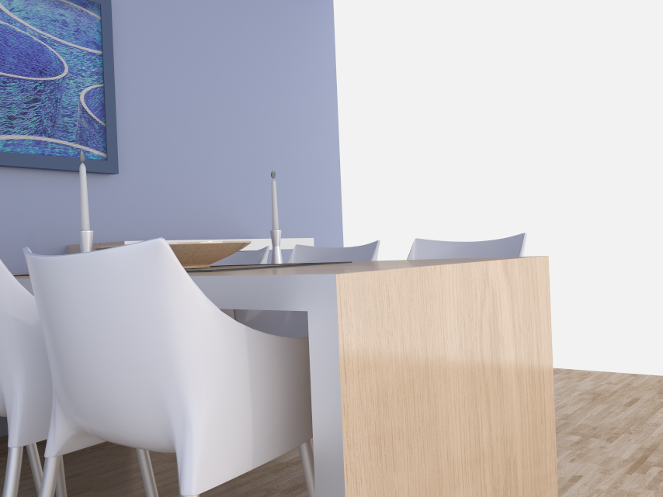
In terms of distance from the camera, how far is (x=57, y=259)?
1.20m

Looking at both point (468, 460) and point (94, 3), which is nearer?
point (468, 460)

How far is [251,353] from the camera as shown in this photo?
4.13 ft

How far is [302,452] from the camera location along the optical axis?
139cm

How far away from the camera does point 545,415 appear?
1.93m

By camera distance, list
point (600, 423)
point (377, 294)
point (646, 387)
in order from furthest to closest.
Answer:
point (646, 387)
point (600, 423)
point (377, 294)

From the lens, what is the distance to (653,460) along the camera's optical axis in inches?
90.8

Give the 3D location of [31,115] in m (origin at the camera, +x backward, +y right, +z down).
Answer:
(-3.17, -1.36, -0.60)

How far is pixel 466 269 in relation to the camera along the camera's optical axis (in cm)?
159

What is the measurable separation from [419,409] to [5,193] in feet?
8.05

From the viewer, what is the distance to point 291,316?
285 centimetres

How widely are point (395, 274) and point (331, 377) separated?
0.26 m

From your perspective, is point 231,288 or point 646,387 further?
point 646,387

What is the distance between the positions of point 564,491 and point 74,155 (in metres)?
2.60

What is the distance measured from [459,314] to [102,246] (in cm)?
113

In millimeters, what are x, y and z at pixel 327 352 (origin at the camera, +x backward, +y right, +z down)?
(-1222, -7, 185)

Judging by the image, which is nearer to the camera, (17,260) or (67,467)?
(67,467)

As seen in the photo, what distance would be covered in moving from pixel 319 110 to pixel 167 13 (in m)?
1.35

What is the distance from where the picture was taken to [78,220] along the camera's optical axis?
3.41 metres

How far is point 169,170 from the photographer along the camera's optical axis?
3.85 m

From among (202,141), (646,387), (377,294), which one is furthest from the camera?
(202,141)

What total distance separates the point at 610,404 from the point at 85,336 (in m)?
2.63

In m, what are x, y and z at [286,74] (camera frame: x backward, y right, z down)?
(-4.64, -0.30, -1.17)
